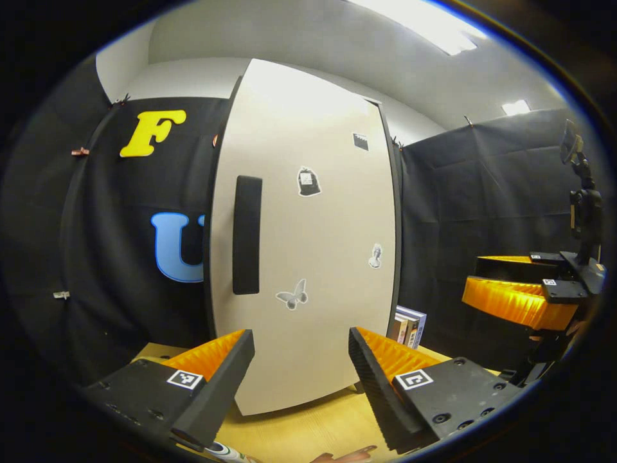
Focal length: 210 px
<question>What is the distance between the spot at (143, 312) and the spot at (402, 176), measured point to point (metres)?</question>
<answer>1.81</answer>
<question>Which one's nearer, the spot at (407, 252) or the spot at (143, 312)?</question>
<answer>spot at (143, 312)</answer>
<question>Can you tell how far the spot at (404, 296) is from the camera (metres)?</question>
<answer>1.28</answer>
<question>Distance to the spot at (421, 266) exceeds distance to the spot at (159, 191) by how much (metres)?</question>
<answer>0.56</answer>
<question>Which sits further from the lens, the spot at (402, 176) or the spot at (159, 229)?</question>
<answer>spot at (402, 176)</answer>
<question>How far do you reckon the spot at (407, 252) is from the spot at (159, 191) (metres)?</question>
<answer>1.49</answer>
